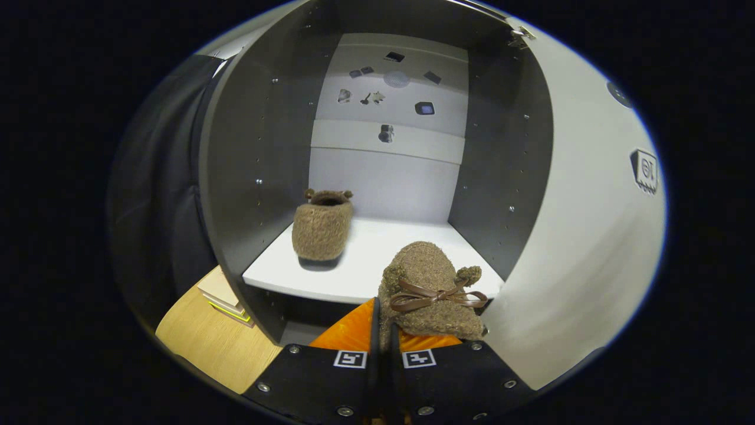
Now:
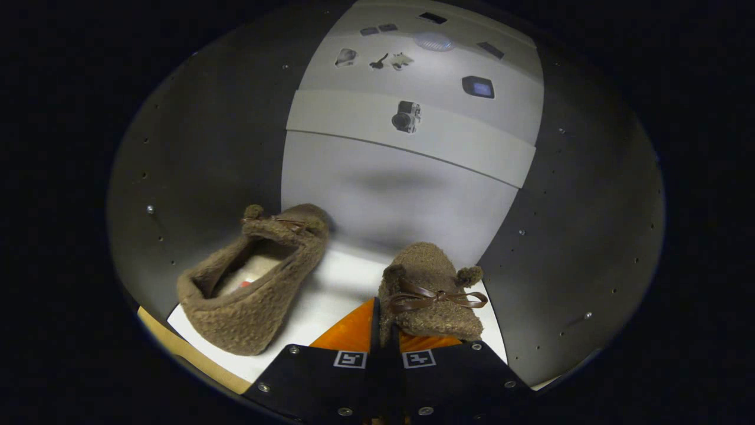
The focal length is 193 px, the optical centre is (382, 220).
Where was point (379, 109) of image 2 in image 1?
[369, 130]
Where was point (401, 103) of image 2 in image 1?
[382, 125]
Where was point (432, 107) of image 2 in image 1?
[400, 126]
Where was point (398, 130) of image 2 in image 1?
[382, 142]
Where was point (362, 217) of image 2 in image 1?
[367, 197]
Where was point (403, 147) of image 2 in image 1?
[386, 151]
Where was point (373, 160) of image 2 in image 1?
[370, 160]
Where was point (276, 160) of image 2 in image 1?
[306, 166]
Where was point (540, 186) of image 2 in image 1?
[471, 159]
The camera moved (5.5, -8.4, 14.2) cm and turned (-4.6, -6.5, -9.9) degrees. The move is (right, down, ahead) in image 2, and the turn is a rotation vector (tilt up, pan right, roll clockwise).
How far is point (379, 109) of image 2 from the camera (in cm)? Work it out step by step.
Same point in image 1: (369, 130)
Lens distortion: too large to triangulate
Depth by eye ≈ 19.3 cm
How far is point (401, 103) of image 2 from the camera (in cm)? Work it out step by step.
Same point in image 1: (382, 125)
Lens distortion: too large to triangulate
Depth by eye ≈ 18.6 cm
